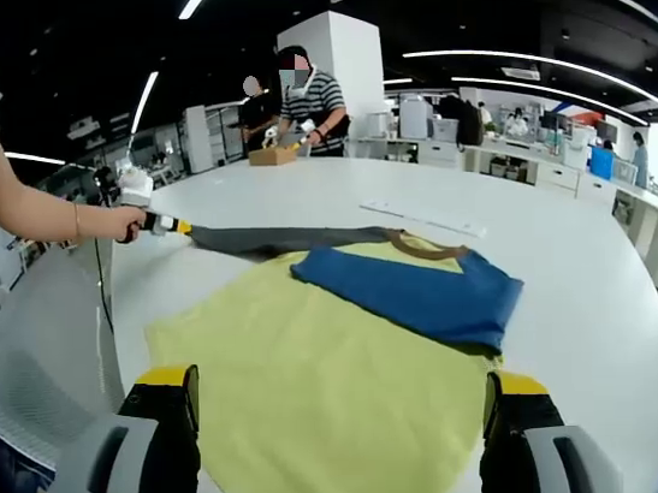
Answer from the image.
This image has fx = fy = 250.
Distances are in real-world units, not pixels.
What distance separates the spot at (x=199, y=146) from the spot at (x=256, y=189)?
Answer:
514 cm
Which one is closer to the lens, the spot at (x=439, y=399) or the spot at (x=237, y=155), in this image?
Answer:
the spot at (x=439, y=399)
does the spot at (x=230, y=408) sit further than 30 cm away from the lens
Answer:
no
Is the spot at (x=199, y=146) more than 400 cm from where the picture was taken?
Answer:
yes
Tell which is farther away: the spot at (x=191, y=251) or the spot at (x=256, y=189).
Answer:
the spot at (x=256, y=189)
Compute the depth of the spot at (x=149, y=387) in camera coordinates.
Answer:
7 cm
